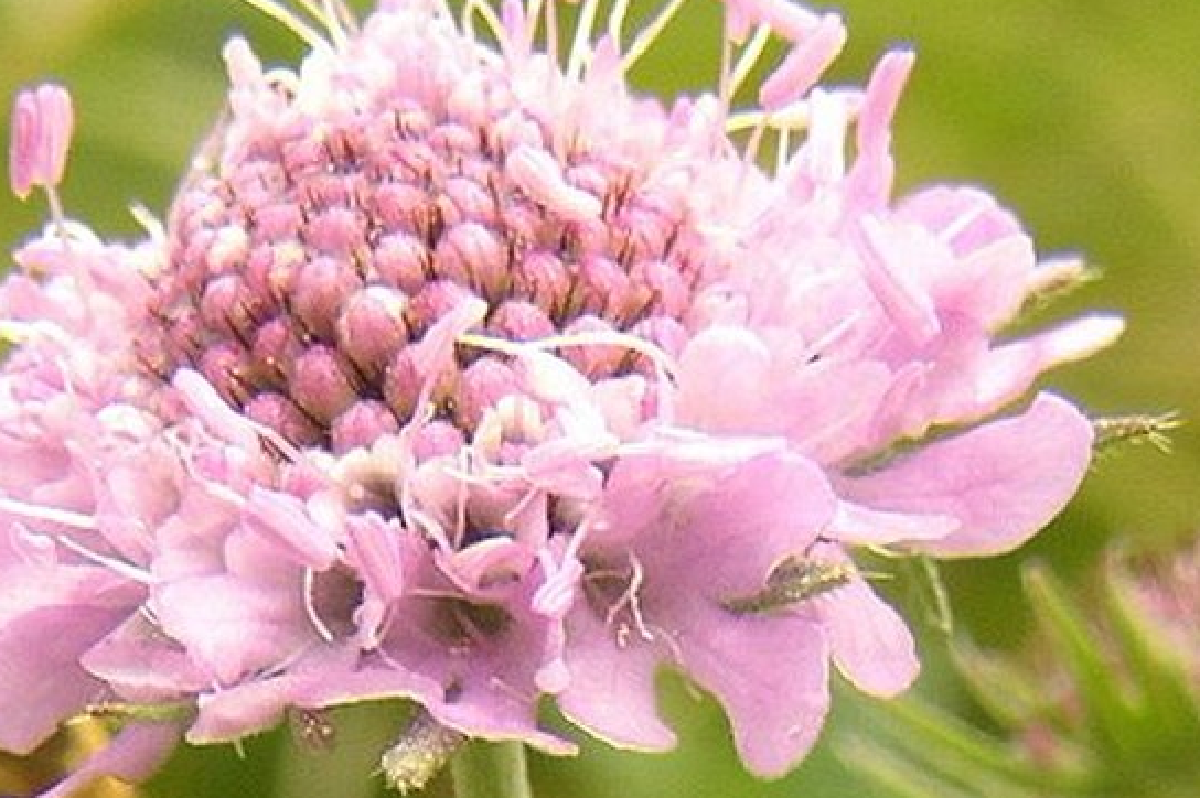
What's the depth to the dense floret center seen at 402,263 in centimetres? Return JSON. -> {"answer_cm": 12.2}
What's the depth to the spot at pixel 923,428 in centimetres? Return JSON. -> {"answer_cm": 12.0}
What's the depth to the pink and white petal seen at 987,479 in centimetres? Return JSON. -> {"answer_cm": 11.8}
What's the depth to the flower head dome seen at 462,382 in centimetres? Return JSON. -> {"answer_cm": 12.0}
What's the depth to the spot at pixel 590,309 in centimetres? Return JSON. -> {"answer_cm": 12.2}
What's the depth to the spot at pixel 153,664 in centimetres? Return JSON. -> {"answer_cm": 11.5}
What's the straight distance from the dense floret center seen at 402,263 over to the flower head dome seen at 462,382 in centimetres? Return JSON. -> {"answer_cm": 0.4}
